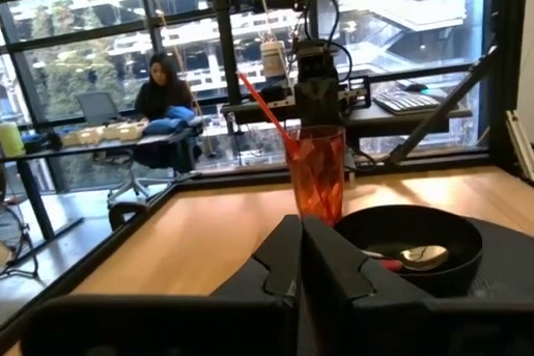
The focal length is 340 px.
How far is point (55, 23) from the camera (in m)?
3.345
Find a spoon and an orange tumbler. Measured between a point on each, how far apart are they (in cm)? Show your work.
Spoon: at (424, 257), depth: about 39.5 cm
Orange tumbler: at (315, 165), depth: about 46.1 cm
Offset in the image plane: about 16.3 cm
Depth offset = 46.1 - 39.5 = 6.6 cm
Distance = sqrt(offset in the image plane^2 + depth offset^2) = sqrt(16.3^2 + 6.6^2) = 17.6 cm
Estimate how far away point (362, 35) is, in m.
3.091
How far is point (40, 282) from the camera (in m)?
2.139
